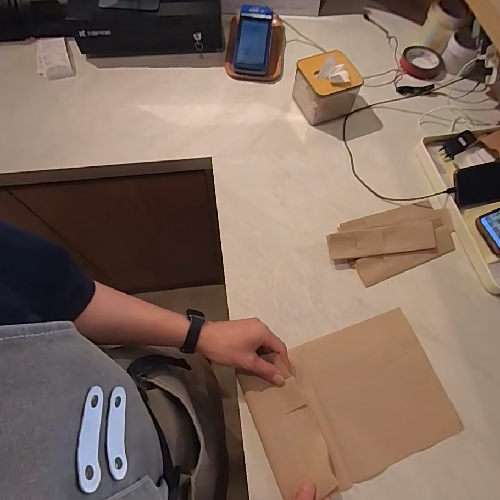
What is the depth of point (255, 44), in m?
0.752
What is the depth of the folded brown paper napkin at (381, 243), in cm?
58.9
